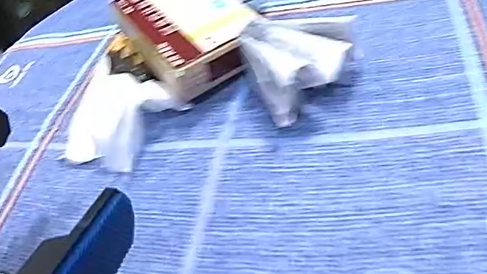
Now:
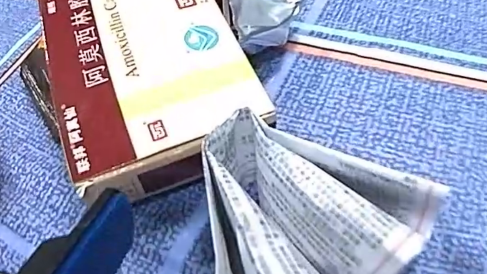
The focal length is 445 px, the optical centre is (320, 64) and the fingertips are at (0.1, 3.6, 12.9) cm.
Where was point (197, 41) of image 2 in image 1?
[218, 5]
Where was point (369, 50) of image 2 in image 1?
[311, 3]
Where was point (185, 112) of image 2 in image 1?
[222, 32]
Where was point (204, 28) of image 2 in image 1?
[219, 0]
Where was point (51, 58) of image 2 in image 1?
[139, 30]
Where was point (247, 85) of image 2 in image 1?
[250, 16]
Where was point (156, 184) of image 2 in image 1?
[216, 70]
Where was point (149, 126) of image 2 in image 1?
[206, 40]
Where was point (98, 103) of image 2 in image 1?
[175, 39]
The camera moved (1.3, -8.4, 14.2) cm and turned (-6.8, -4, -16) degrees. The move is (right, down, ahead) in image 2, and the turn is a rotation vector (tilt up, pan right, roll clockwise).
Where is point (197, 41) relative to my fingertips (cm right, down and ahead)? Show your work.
Match in image 1: (218, 5)
Lens distortion: small
Without the rotation = (218, 5) rotated by (6.8, 4, 16) degrees = (275, -70)
Disparity in y = -70 - 41 = -111 px
Pixels from centre = -70 - 64 = -134 px
Depth = (focal length · move down - pixels from centre · move ahead) / disparity = (445 · (-8.4) - (-134) · 14.2) / (-111) = (-3738 - (-1902.8)) / (-111) = -1835.2 / (-111) = 16.5 cm
Right of the camera = (x - centre x) · depth / focal length = (197 - 320) · 16.5 / 445 = -4.6 cm
Down from the camera = (y - centre y) · depth / focal length = (41 - 64) · 16.5 / 445 = -0.9 cm
From the fingertips = (right, down, depth) - fingertips = (-4.6, -0.9, 16.5) - (0.1, 3.6, 12.9) = (-4.7, -4.5, 3.6) cm
Would the fingertips close on that exact spot? no
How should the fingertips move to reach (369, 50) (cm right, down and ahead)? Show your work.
Match in image 1: (311, 3)
Lens distortion: small
Without the rotation = (311, 3) rotated by (6.8, 4, 16) degrees = (367, -47)
Disparity in y = -47 - 50 = -97 px
Pixels from centre = -47 - 64 = -111 px
Depth = (focal length · move down - pixels from centre · move ahead) / disparity = (445 · (-8.4) - (-111) · 14.2) / (-97) = (-3738 - (-1576.2)) / (-97) = -2161.8 / (-97) = 22.3 cm
Right of the camera = (x - centre x) · depth / focal length = (369 - 320) · 22.3 / 445 = 2.5 cm
Down from the camera = (y - centre y) · depth / focal length = (50 - 64) · 22.3 / 445 = -0.7 cm
From the fingertips = (right, down, depth) - fingertips = (2.5, -0.7, 22.3) - (0.1, 3.6, 12.9) = (2.4, -4.3, 9.4) cm
Would the fingertips close on that exact spot? no
